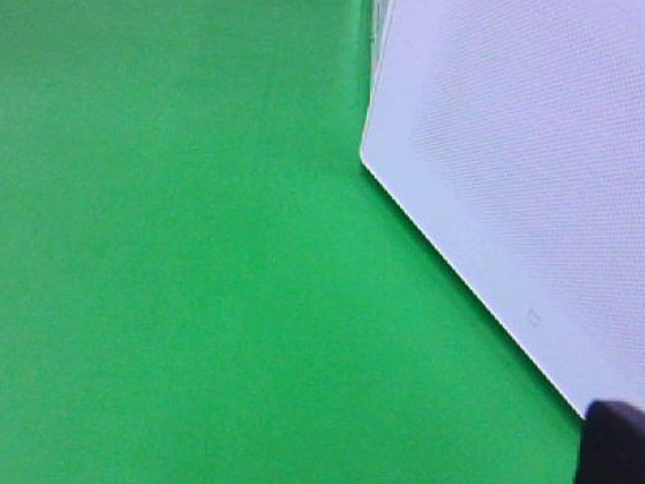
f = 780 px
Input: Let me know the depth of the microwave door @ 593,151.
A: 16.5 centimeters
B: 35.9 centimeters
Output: B: 35.9 centimeters
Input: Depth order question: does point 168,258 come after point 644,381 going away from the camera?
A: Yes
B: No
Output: A: Yes
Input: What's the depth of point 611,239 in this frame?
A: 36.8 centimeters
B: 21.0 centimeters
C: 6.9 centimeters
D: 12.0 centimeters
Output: A: 36.8 centimeters
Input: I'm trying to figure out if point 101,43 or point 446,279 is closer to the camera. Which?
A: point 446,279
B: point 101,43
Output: A: point 446,279
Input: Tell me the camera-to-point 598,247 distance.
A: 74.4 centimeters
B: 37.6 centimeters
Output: B: 37.6 centimeters
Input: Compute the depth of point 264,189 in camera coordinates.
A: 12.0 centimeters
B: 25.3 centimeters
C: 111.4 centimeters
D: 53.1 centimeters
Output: D: 53.1 centimeters
